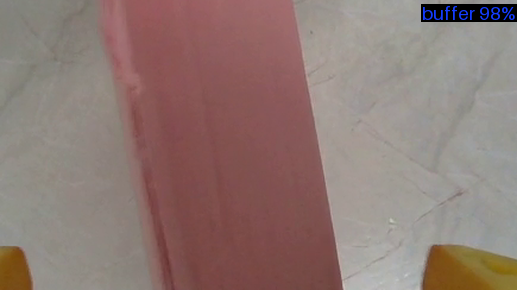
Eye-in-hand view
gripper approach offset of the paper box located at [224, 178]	1.1 cm.
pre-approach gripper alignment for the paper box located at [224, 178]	Left by 0.0 cm and up by 1.5 cm.
